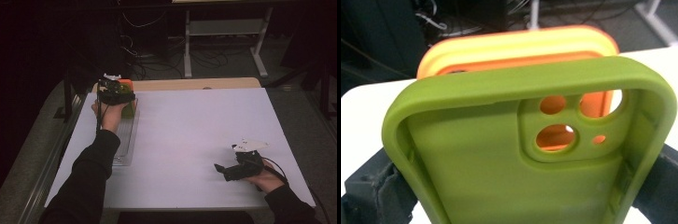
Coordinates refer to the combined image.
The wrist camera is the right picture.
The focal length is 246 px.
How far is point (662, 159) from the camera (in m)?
0.073
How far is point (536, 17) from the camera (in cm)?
145.0
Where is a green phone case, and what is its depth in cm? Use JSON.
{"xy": [527, 180], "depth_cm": 8.2}
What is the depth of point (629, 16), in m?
1.568
